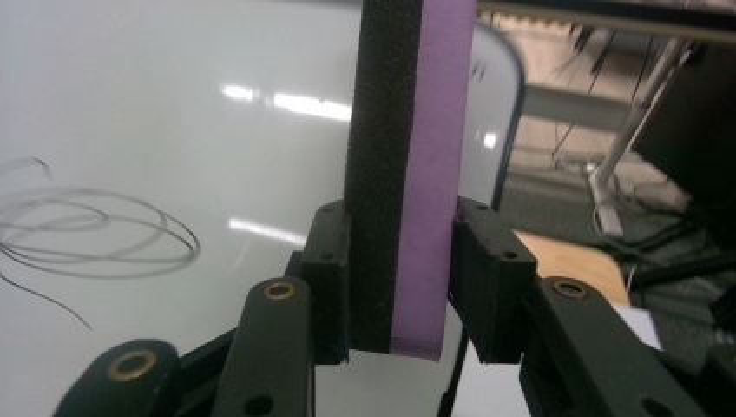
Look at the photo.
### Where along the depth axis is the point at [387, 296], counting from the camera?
9.3 cm

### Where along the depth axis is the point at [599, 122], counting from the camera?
158.6 cm

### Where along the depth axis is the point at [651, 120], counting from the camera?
169.4 cm

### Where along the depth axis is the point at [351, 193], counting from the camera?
9.3 cm

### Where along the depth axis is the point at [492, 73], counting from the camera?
15.1 cm

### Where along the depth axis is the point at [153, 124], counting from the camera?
17.7 cm

